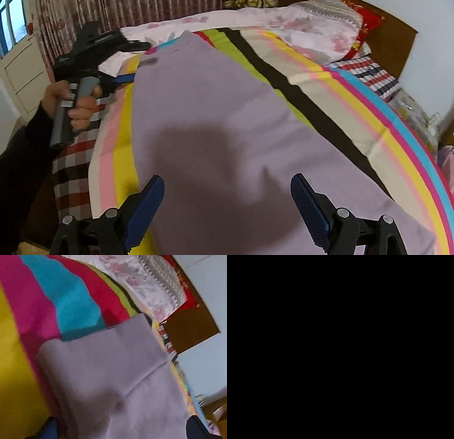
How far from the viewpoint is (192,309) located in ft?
4.572

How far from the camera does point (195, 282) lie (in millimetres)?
1369

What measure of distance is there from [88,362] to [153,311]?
2.961 ft

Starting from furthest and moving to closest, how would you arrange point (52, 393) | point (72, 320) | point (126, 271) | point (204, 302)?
point (204, 302) > point (126, 271) > point (72, 320) > point (52, 393)

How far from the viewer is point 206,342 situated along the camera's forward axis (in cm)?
143.0

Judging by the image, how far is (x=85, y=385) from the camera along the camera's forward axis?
11.7 cm

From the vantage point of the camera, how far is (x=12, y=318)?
0.399 feet

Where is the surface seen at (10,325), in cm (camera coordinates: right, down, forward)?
(-7.6, -1.8, 11.7)

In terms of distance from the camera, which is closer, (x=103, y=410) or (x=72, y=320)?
(x=103, y=410)

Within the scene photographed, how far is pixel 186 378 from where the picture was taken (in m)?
1.551

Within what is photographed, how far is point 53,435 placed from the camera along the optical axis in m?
0.092

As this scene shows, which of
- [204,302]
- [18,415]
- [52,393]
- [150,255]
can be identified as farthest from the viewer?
[204,302]

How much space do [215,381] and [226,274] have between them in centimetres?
99.1

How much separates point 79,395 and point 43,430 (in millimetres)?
33

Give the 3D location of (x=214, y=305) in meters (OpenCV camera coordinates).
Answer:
(0.851, -0.382, 1.346)

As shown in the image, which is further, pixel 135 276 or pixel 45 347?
pixel 135 276

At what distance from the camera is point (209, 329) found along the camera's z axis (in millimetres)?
1375

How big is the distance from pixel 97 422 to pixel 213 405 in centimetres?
170.1

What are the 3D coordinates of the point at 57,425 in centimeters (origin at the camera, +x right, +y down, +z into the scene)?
(-3.6, 4.8, 10.2)

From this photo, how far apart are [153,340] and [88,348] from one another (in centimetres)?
8.7

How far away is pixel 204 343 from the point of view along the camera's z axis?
1437 millimetres

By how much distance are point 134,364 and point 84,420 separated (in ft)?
0.239

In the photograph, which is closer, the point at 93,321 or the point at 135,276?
the point at 93,321
